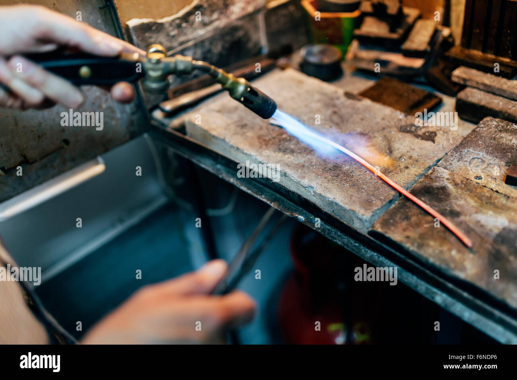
### How wide must the gripper open to fit around the black handle grip at (x=89, y=68)?
A) 1.2cm
B) 2.5cm
C) 5.2cm
B

### How far should the jaws open to grab the glowing orange metal rod at (x=395, y=187)?
0.5cm.

### Looking at this photo, is the black handle grip at (x=89, y=68) or the glowing orange metal rod at (x=395, y=187) farther from where the picture was taken?
A) the black handle grip
B) the glowing orange metal rod
B

### depth from camera for the soldering block at (x=335, y=125)
A) 65.2cm
B) 128.9cm
C) 254.8cm
D) 33.0cm
A

